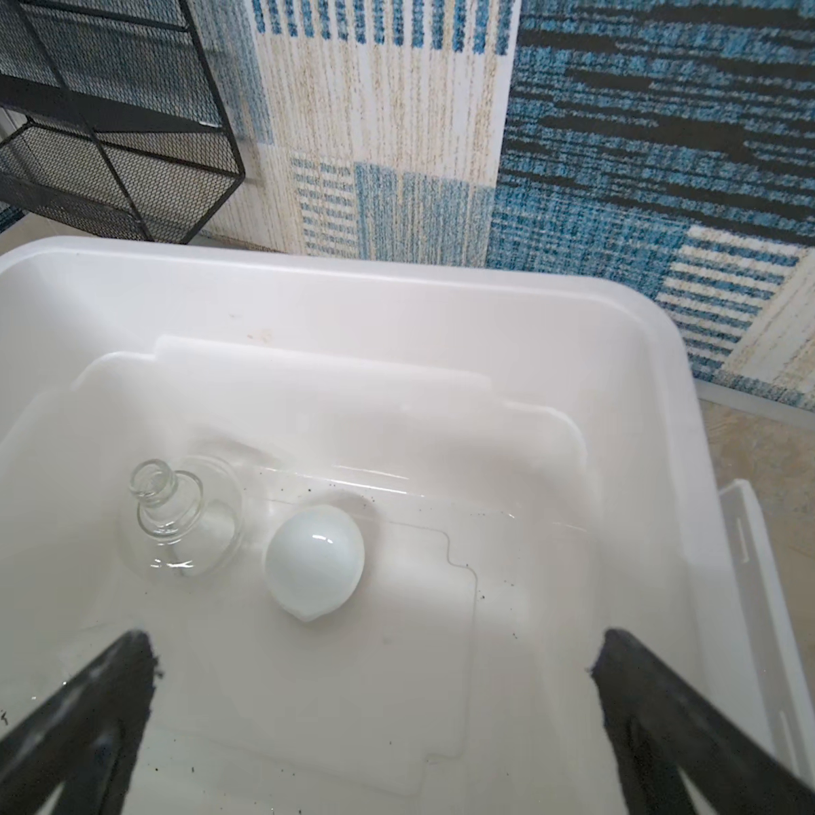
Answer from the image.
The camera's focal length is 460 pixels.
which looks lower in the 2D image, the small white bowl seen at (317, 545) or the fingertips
The fingertips
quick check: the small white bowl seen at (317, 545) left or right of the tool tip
Left
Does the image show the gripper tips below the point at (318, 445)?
Yes
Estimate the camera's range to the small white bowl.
30.9 cm
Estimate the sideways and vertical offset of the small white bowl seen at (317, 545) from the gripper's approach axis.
Left: 3.7 cm, down: 13.2 cm
